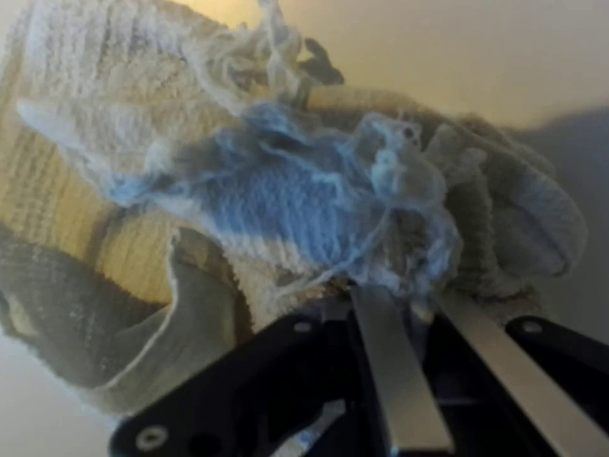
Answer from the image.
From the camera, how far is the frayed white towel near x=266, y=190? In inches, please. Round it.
5

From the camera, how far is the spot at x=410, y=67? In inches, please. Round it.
6

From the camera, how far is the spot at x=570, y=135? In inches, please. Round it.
6

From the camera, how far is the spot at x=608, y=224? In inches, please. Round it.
7

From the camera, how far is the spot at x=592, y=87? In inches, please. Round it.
6

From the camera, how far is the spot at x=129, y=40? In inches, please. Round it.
5

